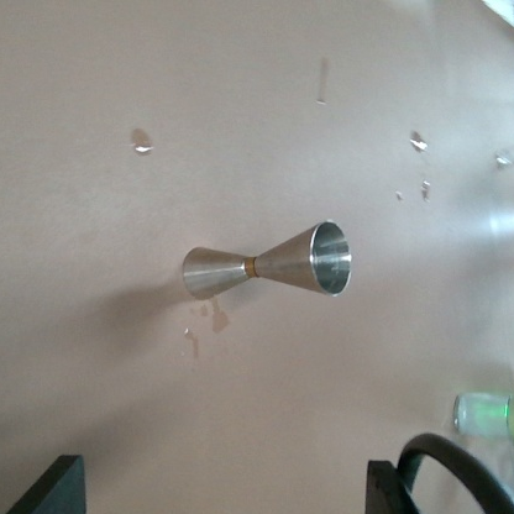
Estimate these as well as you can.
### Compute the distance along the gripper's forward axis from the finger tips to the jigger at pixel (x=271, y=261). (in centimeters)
16.3 cm.

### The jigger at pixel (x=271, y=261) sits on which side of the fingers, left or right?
Right.

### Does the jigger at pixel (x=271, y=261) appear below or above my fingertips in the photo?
Above.

